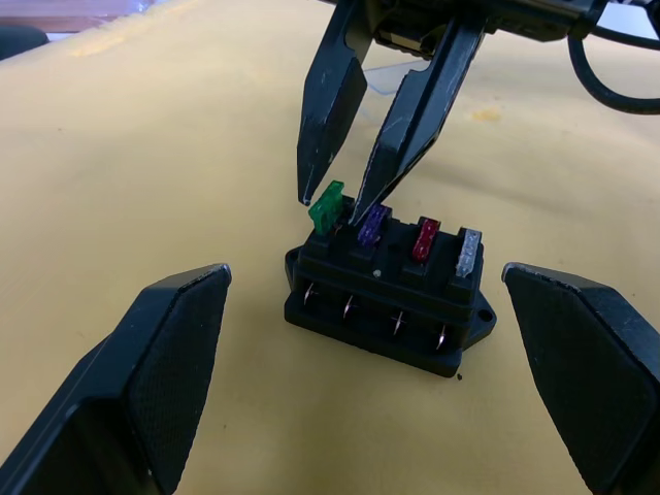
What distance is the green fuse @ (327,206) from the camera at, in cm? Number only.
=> 13.8
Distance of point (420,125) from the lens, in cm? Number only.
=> 12.6
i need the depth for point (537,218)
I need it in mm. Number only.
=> 201
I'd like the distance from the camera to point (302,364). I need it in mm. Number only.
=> 141
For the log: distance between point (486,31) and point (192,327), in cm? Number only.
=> 12.4
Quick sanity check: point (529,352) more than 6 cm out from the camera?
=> Yes.
